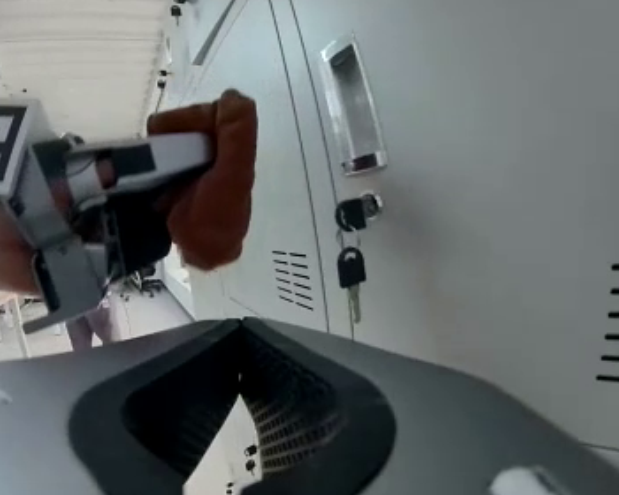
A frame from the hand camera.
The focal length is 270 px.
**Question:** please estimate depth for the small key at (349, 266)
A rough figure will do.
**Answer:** approx. 7 in

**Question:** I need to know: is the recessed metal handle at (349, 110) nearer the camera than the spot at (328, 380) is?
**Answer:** no

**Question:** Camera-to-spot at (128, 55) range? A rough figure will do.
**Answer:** approx. 68 in

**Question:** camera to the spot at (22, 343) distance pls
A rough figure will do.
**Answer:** approx. 49 in

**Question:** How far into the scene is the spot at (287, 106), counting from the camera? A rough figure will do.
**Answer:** approx. 9 in

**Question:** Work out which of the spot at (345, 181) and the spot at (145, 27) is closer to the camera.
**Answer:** the spot at (345, 181)

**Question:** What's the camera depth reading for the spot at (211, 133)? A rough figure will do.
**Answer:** approx. 6 in

